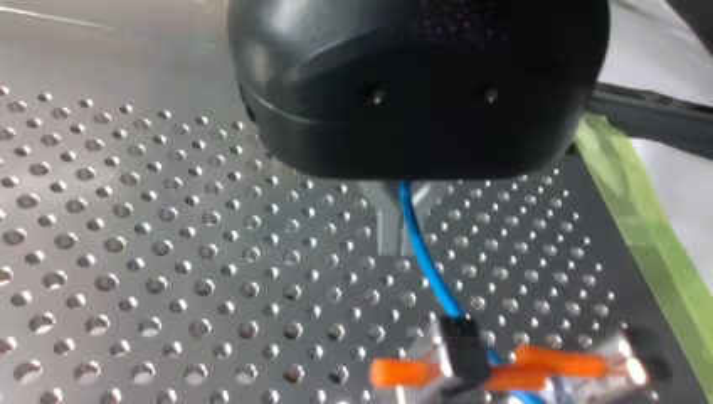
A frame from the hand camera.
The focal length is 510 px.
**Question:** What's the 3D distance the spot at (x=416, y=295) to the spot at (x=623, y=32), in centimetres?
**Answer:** 46.5 centimetres

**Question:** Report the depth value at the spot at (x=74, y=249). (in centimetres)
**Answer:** 22.6 centimetres

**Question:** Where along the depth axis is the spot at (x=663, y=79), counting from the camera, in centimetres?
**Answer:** 51.3 centimetres

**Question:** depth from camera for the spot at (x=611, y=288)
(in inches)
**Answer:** 12.1 inches

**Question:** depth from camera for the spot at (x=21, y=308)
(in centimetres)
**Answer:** 20.4 centimetres

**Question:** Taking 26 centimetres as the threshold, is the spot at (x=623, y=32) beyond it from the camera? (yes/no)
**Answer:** yes

